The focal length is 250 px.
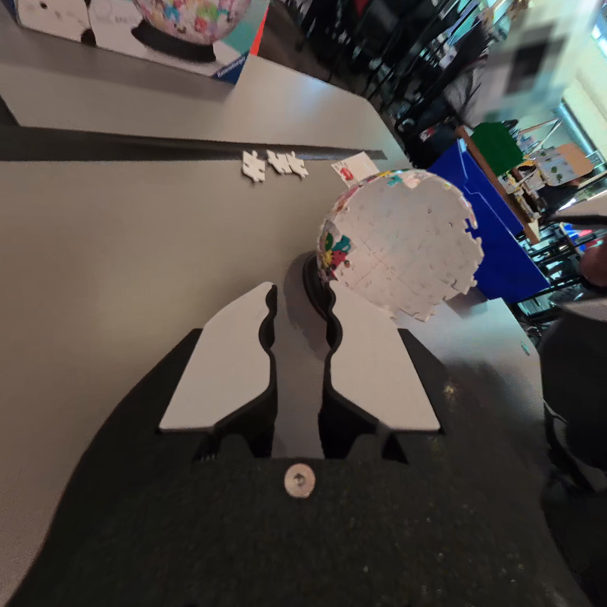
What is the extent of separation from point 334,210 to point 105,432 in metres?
0.179

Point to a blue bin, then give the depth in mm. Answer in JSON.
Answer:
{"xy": [492, 236], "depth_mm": 454}

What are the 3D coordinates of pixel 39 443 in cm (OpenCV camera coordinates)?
(-11.2, 5.9, 10.8)

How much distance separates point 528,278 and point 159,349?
619mm

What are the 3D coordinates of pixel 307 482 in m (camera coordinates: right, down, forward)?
(0.001, 0.036, 0.051)

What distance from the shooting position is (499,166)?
4.400ft

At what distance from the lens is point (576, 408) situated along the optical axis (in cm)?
34.5

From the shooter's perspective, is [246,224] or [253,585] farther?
[246,224]

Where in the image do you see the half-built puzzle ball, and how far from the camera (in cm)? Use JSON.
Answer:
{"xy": [401, 246], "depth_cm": 18.5}

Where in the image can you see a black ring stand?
(310, 282)

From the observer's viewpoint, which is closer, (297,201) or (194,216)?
(194,216)

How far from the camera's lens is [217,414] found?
0.213 feet

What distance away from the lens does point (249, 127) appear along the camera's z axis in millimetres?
290

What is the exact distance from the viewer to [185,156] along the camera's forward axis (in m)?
0.218

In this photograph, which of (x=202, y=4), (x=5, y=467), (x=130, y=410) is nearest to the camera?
(x=130, y=410)

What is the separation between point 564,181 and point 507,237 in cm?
217.3

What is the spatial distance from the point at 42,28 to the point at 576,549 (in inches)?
27.22

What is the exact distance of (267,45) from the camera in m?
2.024

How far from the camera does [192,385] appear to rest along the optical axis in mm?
72

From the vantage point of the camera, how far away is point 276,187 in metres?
0.276
